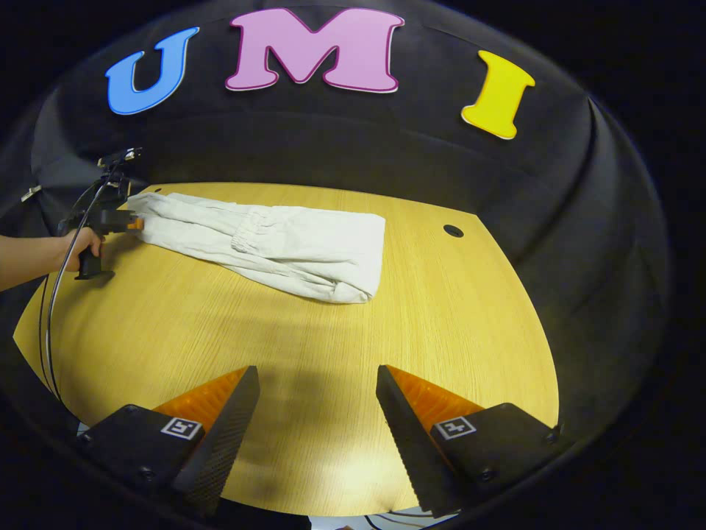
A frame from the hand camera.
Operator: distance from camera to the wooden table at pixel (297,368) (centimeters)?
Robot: 26.5 cm.
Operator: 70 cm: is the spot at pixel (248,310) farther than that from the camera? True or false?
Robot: False.
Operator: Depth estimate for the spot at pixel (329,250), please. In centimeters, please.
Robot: 39.9 cm.
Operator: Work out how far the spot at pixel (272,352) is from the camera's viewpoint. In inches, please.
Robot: 10.8 in.
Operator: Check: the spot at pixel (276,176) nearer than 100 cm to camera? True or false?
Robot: True.
